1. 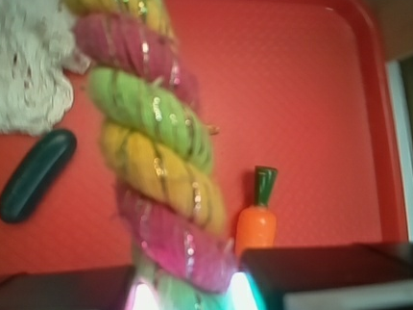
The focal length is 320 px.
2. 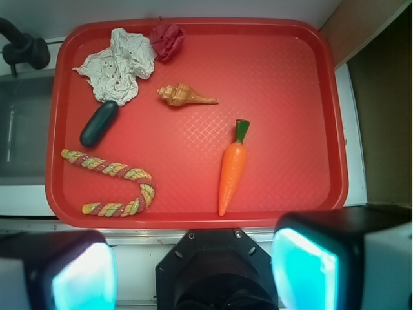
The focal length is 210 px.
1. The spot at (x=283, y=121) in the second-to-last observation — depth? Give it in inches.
About 10.4 in.
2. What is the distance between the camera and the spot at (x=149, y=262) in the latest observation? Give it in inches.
About 10.8 in.
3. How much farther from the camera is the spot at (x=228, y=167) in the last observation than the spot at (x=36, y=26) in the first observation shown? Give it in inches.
2.6 in.
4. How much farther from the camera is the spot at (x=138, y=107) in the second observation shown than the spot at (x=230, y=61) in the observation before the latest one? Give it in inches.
1.6 in.
